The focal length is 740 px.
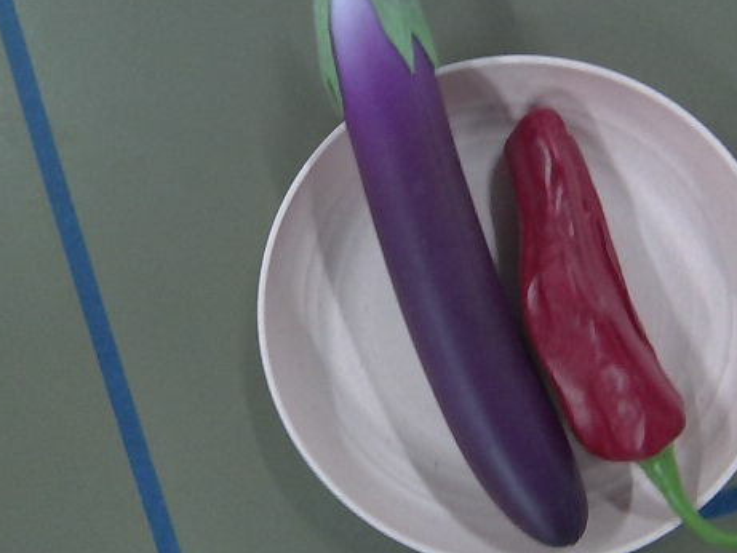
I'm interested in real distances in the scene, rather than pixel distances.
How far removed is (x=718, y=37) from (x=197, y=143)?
224 mm

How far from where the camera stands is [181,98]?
0.332 metres

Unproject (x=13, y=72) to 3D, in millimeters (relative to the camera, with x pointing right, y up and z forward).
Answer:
(-160, 92, 344)

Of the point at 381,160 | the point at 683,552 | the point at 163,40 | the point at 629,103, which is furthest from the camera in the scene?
the point at 163,40

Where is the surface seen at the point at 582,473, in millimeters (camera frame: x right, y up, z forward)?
(86, -79, 294)

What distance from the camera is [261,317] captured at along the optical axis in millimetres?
295

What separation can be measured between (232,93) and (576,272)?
0.552 ft

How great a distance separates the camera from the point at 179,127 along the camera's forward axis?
33.2cm

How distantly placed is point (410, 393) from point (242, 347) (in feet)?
0.253

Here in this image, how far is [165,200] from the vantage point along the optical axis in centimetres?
33.4

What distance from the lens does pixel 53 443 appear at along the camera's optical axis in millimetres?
343

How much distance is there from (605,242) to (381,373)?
0.349 ft

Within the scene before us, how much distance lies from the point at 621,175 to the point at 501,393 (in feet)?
0.338

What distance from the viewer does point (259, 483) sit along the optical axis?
32.9 cm

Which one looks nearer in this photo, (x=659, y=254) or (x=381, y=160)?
(x=381, y=160)

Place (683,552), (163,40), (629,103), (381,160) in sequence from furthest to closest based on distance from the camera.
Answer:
(163,40)
(683,552)
(629,103)
(381,160)

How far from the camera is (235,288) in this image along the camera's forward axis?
12.95 inches

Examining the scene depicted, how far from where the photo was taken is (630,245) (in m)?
0.297

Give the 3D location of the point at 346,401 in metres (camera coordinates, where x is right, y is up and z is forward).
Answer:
(-0.009, -0.053, 0.313)

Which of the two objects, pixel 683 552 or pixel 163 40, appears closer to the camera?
pixel 683 552

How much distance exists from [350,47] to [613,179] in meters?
0.122

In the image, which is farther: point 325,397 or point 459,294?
point 325,397

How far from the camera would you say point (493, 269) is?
0.274 meters
